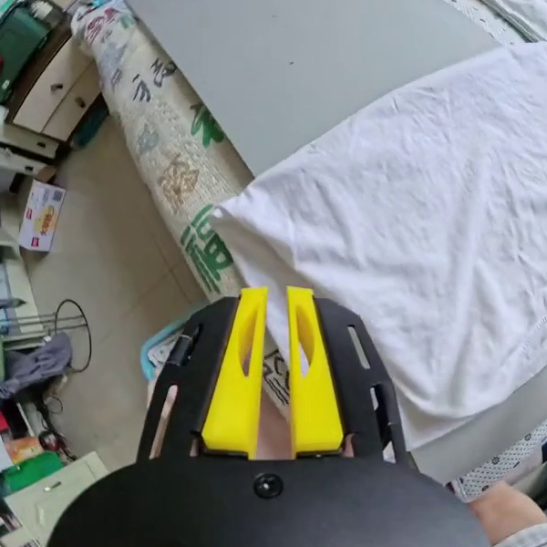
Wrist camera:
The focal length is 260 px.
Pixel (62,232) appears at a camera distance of 51.1 inches.
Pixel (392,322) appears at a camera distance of 10.6 inches.
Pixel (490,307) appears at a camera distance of 8.7 inches.
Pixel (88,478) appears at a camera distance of 43.0 inches.
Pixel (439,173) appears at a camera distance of 10.5 inches.
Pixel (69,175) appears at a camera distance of 51.2 inches.
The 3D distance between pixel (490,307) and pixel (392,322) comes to 4.6 inches.
